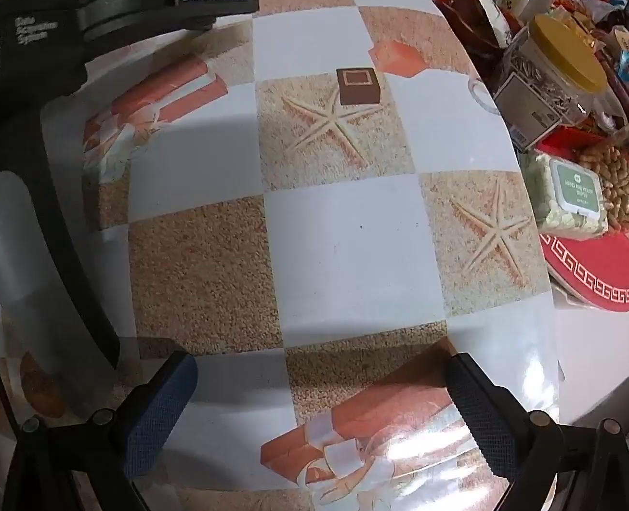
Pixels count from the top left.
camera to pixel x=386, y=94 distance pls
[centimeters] 22.2cm
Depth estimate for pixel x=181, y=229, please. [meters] 0.211m
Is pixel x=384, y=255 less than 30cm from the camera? yes
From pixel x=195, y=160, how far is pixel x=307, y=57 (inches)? 5.6in
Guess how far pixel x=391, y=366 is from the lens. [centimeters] 18.7cm
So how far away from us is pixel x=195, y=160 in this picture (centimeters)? 22.0cm
